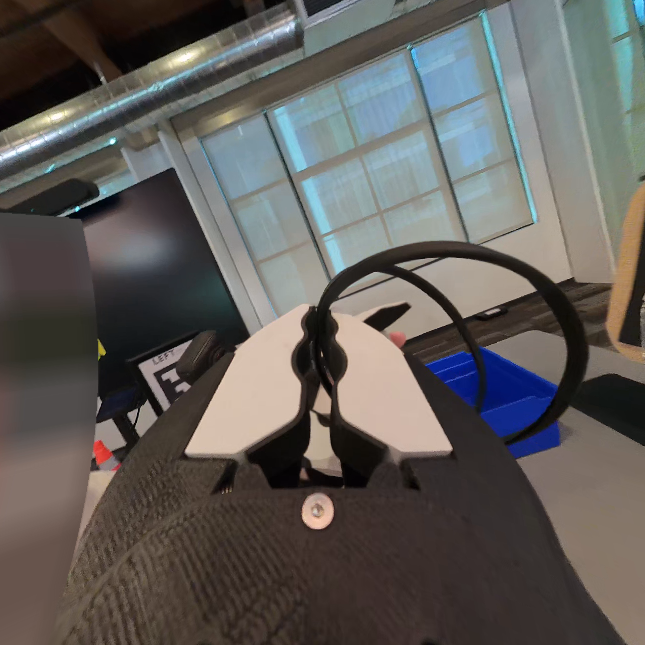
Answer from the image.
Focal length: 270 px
The point at (143, 131) sits 2.4 metres from the camera.
Weighing the point at (555, 87) against the point at (317, 327) for camera distance, the nearer is the point at (317, 327).
From the point at (390, 207) to the point at (555, 87) it is 1.7 metres.
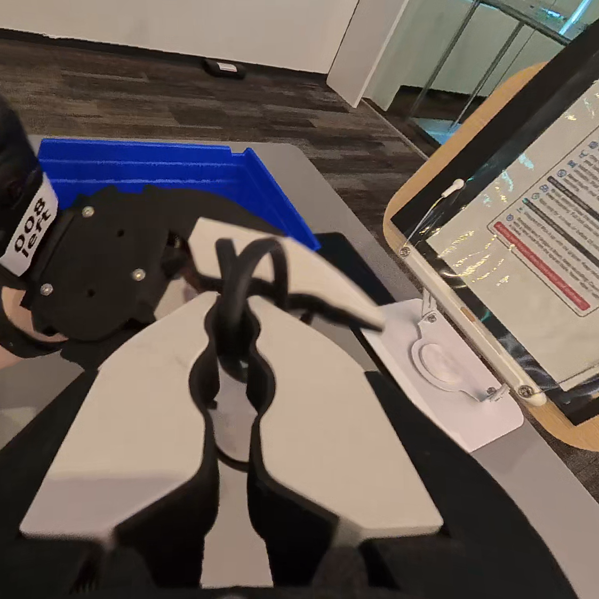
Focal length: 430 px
The point at (537, 246) sits 0.5 metres from the camera.
Weighing the point at (236, 414) against the point at (122, 242) for camera distance, the nearer is the point at (122, 242).
From the point at (396, 556) to the point at (236, 414) it is 0.4 metres.
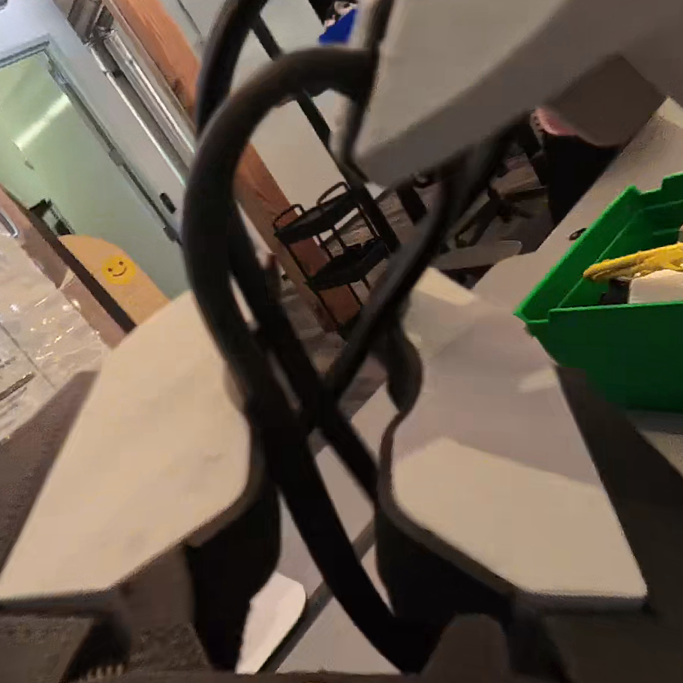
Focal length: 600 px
The point at (559, 154) sits 1.1 metres from the camera.
Weighing the point at (38, 639) against the point at (643, 173) for camera distance, the nearer is the point at (38, 639).
From the point at (307, 272) to the point at (643, 173) it is 2.2 metres.
